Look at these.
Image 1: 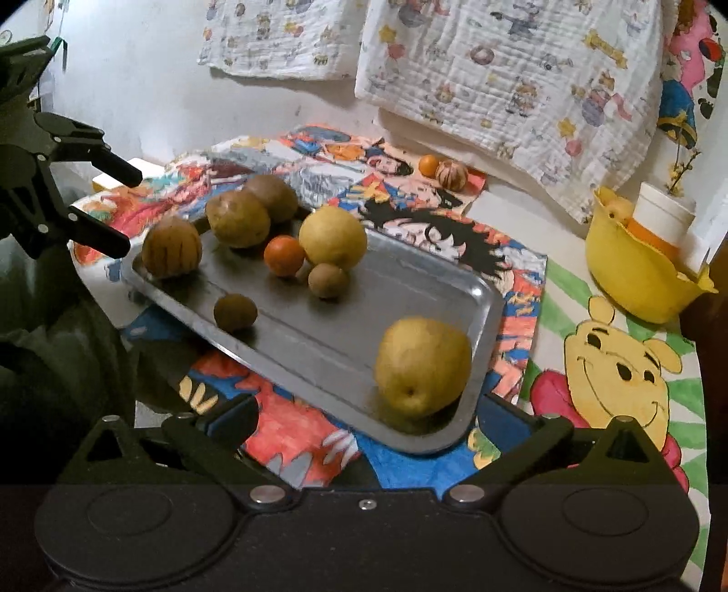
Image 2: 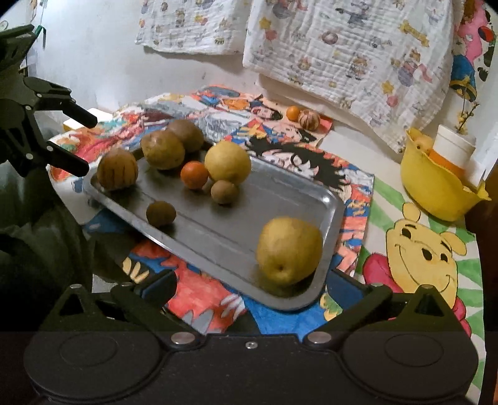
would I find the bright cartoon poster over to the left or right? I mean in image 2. right
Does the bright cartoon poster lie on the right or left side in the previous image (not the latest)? right
